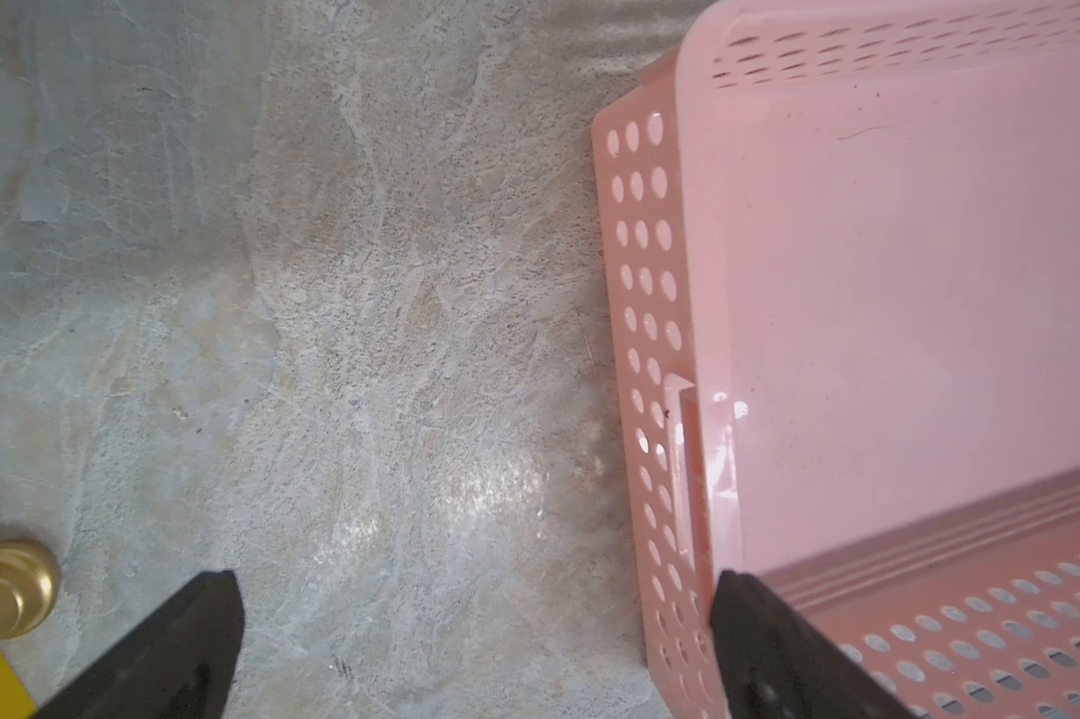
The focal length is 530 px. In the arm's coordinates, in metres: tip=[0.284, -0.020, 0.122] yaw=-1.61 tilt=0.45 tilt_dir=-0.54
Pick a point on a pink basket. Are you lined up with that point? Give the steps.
Pink basket: pixel (922, 195)
Where the gripper would land: (413, 405)
Offset right in the picture ≈ 0.232 m
Offset up in the picture ≈ 0.079 m
Picture right, in the arm's axes = (cos(yaw), sin(yaw)) = (cos(-1.61), sin(-1.61)) = (-0.039, -0.999)
Picture up, in the arm's axes = (-sin(yaw), cos(yaw)) = (0.999, -0.039)
Move = offset right * picture right + offset up * picture up = 0.232 * (-0.039, -0.999) + 0.079 * (0.999, -0.039) = (0.070, -0.235) m
Target = tip + move = (0.284, -0.020) + (0.070, -0.235) = (0.354, -0.255) m
Length of the move = sqrt(0.070^2 + (-0.235)^2) = 0.245 m
Lined up (within 0.02 m)? 0.245 >= 0.02, so no
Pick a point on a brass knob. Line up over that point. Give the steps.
Brass knob: pixel (4, 585)
Where the gripper would land: (413, 405)
Offset right in the picture ≈ -0.132 m
Offset up in the picture ≈ -0.042 m
Picture right, in the arm's axes = (cos(yaw), sin(yaw)) = (cos(-1.61), sin(-1.61)) = (-0.039, -0.999)
Picture up, in the arm's axes = (-sin(yaw), cos(yaw)) = (0.999, -0.039)
Move = offset right * picture right + offset up * picture up = -0.132 * (-0.039, -0.999) + (-0.042) * (0.999, -0.039) = (-0.037, 0.134) m
Target = tip + move = (0.284, -0.020) + (-0.037, 0.134) = (0.247, 0.114) m
Length of the move = sqrt((-0.037)^2 + 0.134^2) = 0.139 m
Lined up before moving (within 0.02 m)? 0.139 >= 0.02, so no
